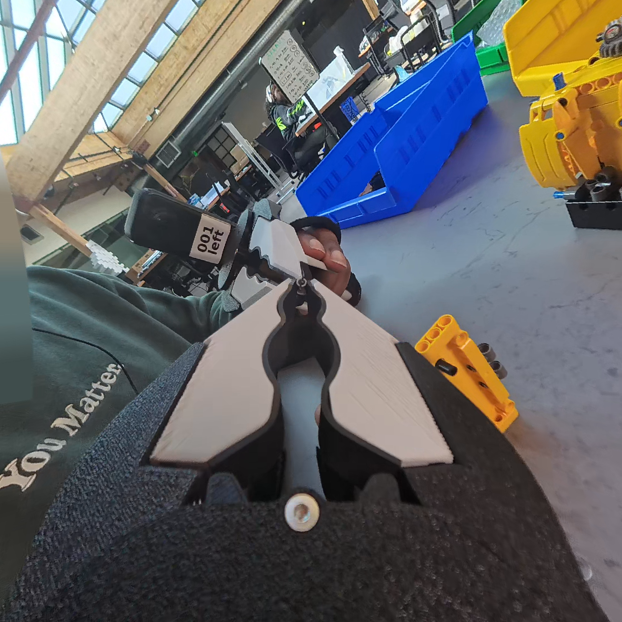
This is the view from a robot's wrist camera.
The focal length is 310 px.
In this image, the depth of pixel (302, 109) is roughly 3068 mm.
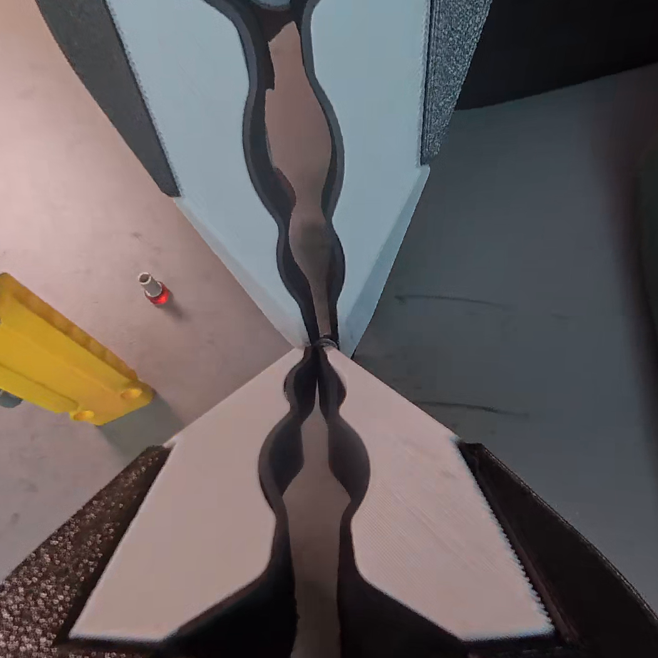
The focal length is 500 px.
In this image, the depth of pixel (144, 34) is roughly 112 mm.
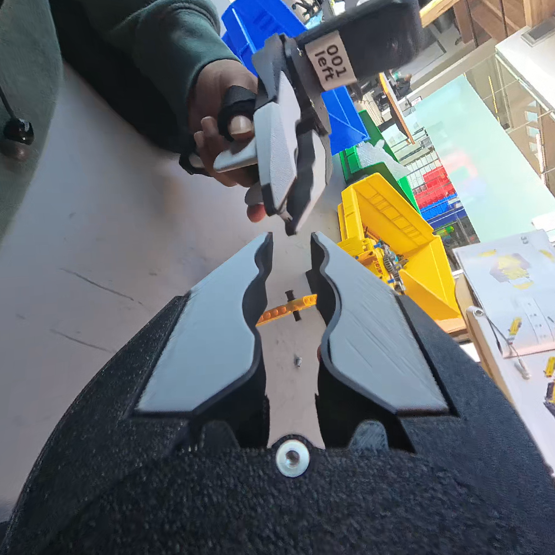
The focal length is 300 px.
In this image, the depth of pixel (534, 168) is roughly 3953 mm.
